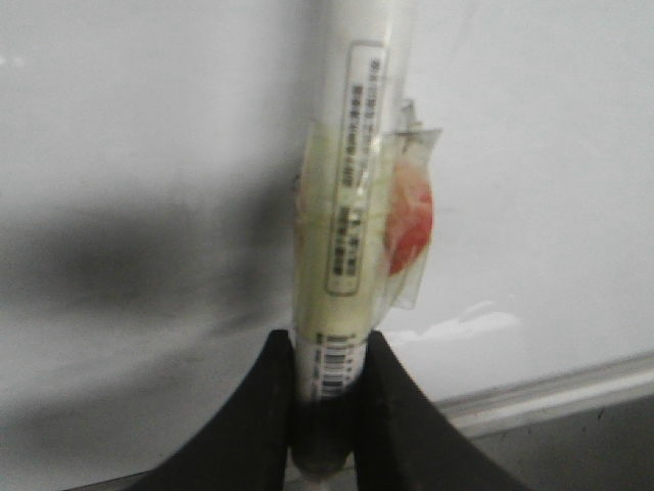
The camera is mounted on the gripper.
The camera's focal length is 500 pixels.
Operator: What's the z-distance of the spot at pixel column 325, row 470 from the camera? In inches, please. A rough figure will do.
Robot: Approx. 4 in
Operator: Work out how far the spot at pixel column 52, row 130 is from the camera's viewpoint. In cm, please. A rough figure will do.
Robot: Approx. 11 cm
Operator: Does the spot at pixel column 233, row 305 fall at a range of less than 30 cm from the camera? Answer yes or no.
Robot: Yes
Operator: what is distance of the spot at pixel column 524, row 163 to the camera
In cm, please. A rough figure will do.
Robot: Approx. 14 cm
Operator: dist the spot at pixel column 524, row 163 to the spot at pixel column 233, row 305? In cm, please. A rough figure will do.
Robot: Approx. 9 cm
